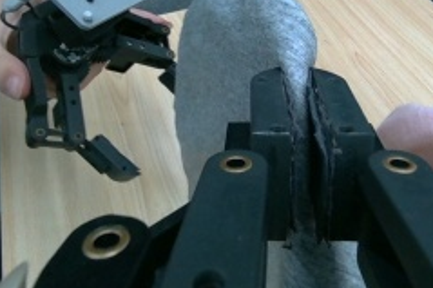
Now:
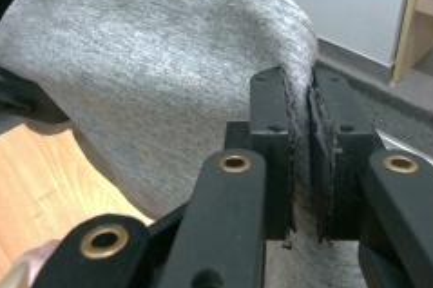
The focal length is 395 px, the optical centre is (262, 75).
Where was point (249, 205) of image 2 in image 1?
on the gripper
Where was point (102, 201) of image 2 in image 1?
hidden
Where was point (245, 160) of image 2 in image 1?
on the gripper
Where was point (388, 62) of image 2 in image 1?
out of view
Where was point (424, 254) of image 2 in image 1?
on the gripper
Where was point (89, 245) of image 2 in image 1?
on the gripper
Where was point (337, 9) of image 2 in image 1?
out of view
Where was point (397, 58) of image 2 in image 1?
out of view
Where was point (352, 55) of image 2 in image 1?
out of view
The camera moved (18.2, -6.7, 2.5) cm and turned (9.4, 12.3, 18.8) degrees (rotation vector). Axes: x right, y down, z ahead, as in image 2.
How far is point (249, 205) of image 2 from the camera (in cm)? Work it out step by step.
Same point in image 1: it moves with the camera, so can't triangulate
Depth ≈ 5.9 cm
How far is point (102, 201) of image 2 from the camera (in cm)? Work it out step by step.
Same point in image 1: hidden, so can't triangulate
Depth ≈ 44.6 cm
